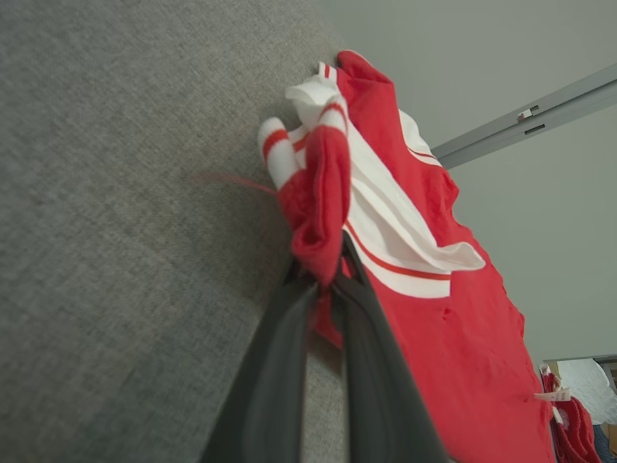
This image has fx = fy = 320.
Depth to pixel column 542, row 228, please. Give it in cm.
69.7 cm, roughly.

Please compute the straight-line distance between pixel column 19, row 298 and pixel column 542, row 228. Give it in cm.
About 86.3 cm, straight-line.

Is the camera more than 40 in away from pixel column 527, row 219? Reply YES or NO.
NO

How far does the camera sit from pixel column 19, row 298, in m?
0.064 m, roughly.

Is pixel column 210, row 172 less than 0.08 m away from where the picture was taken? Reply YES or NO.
NO

